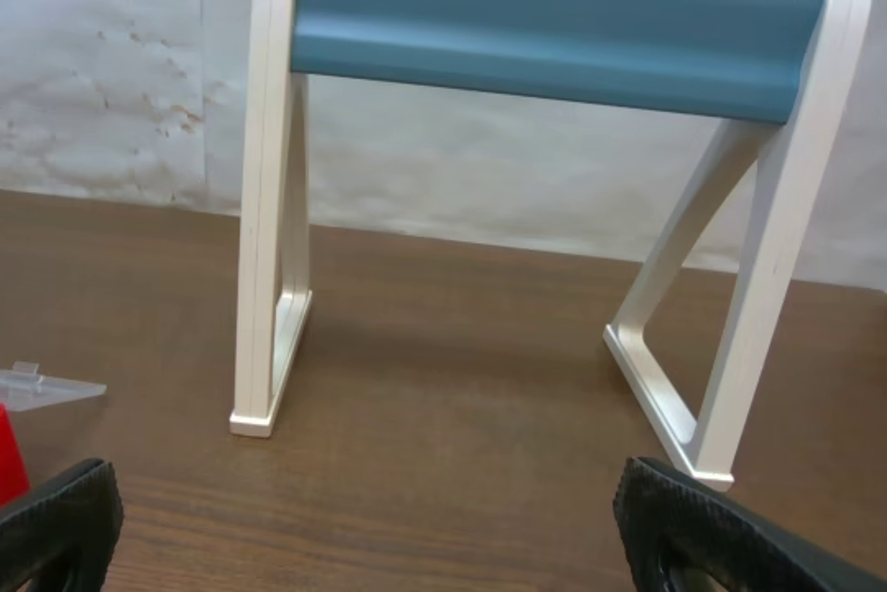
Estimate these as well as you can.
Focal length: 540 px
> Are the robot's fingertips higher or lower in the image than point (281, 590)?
The robot's fingertips are higher in the image.
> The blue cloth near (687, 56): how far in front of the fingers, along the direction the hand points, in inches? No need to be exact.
About 9 inches, forward only.
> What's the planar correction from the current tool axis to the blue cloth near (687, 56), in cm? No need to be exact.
In gripper coordinates, pointing the fingers straight at the blue cloth near (687, 56) calls for a shift of 16 centimetres to the right and 5 centimetres up.
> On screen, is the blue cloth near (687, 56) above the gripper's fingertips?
Yes.
